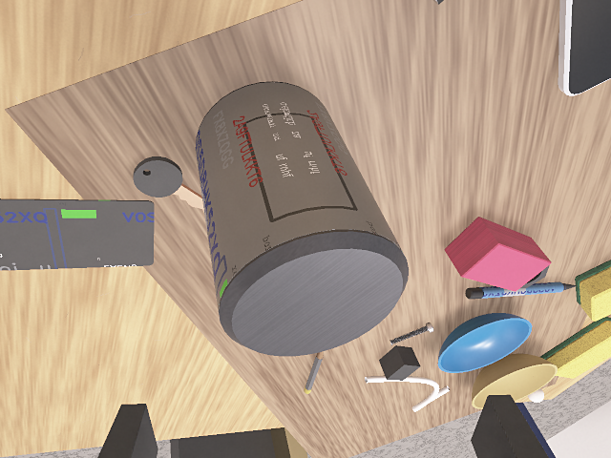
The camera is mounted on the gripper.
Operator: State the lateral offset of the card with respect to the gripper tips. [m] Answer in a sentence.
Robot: With respect to the gripper tips, the lateral displacement of the card is 0.126 metres left.
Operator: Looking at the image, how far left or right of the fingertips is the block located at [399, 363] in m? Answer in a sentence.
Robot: The side offset from the fingertips to the block located at [399, 363] works out to 0.100 metres right.
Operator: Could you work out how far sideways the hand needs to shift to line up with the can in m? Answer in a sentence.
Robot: I need to move sideways to line up with the can, and the move is 0.006 metres left.
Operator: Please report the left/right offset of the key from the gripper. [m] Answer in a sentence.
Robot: The horizontal offset in the image from the tool tip to the key is 0.072 metres left.
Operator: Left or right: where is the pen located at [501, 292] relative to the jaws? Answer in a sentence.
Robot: Horizontally, the pen located at [501, 292] is offset from the gripper to the right.
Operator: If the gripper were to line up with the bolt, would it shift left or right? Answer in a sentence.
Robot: With respect to the fingers, the bolt is located on the right.
